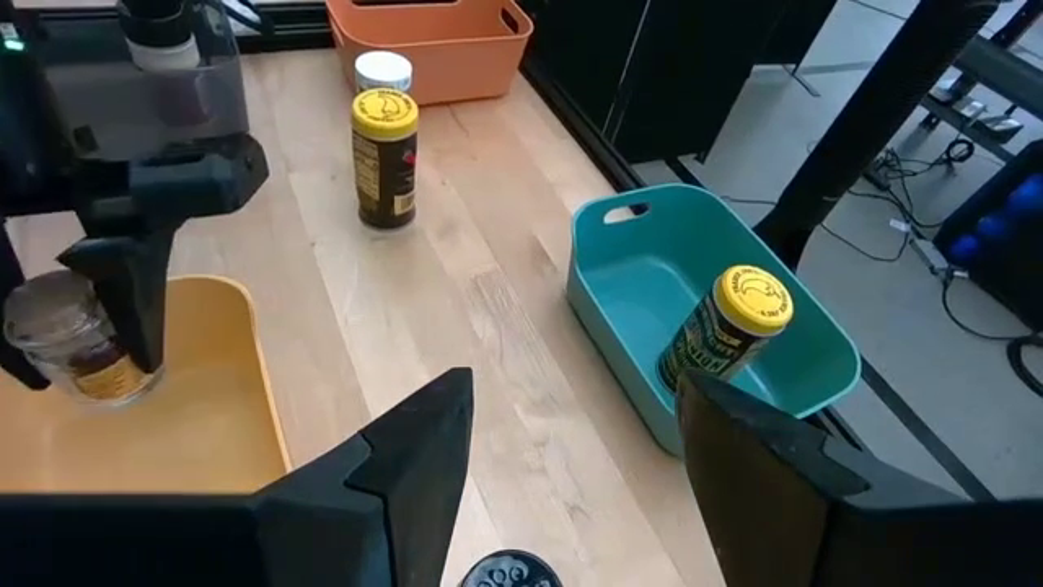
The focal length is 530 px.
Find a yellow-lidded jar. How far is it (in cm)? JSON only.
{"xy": [385, 111], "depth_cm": 38.4}
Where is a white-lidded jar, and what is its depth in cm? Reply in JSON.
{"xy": [382, 67], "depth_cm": 42.0}
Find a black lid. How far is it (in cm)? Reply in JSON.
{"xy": [160, 30], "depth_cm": 39.6}
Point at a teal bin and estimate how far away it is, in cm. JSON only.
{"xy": [649, 258], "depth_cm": 47.7}
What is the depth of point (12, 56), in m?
0.179
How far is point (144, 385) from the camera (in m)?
0.248
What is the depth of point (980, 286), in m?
1.947
